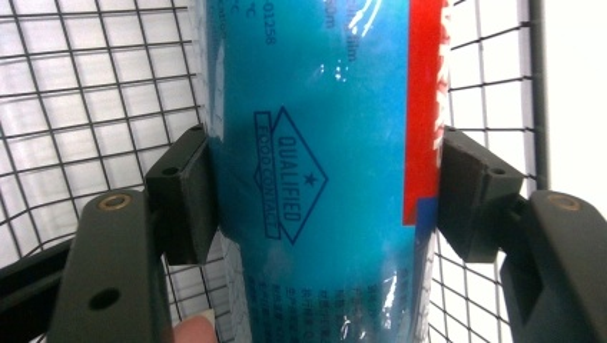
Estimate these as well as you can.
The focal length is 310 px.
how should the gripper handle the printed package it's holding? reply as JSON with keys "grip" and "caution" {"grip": "hold it from both sides with moderate, even force", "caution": "don't squeeze hard enough to dent it or tear the shiny wrapping"}
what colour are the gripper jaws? The jaws are black.
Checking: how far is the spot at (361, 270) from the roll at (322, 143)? roughly 3.3 centimetres
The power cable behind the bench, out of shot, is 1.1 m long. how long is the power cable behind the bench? 1.1 m long
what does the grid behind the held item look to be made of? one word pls Metal
